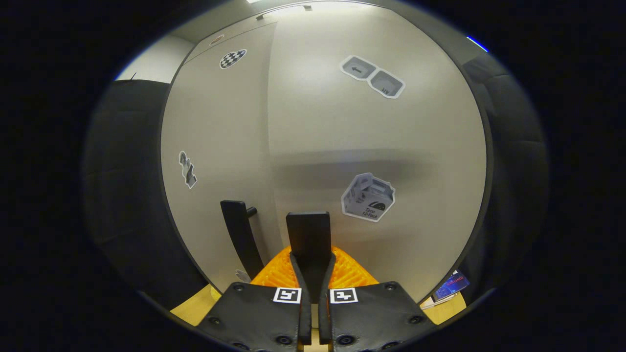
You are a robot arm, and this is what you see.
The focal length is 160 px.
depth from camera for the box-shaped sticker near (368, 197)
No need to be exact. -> 0.13 meters
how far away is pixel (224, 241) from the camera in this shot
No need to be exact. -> 0.18 meters
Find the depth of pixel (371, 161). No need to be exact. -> 0.12 meters
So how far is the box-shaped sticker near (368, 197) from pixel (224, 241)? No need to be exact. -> 0.20 meters
